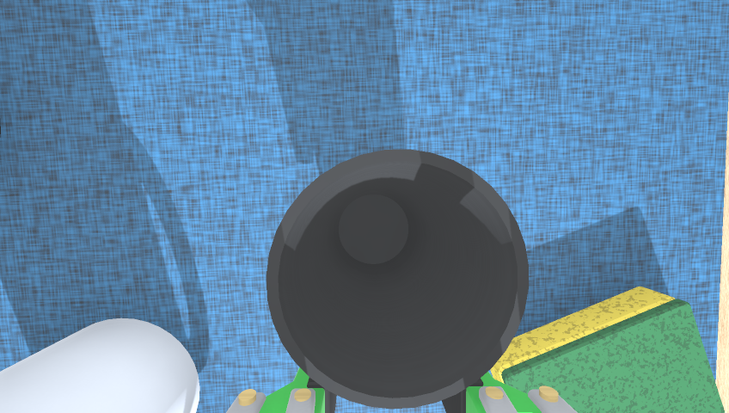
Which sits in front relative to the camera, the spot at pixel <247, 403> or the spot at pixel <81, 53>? spot at pixel <247, 403>
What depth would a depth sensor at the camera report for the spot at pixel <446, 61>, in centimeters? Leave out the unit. 17.2
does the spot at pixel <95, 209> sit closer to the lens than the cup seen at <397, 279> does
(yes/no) no
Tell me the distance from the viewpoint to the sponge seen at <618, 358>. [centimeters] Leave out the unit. 15.7
